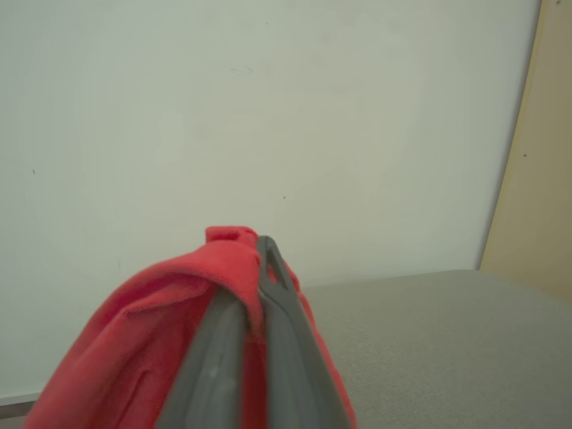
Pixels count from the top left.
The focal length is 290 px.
which is nearer, the spot at (223, 320) or the spot at (2, 176)
Answer:
The spot at (223, 320).
Length of the straight line joining the spot at (426, 412) and the spot at (2, 176)?
Answer:
Roughly 0.819 meters.
How far away from the viewer does the spot at (338, 106) sit?
Answer:
Roughly 0.754 meters.
When you look at this picture and think about how far things are from the camera, which would you say is nearer, the spot at (445, 129) or the spot at (22, 61)?
Answer:
The spot at (22, 61).
the spot at (426, 412) further than 0.6 meters from cam
True or false?
Answer:
False.
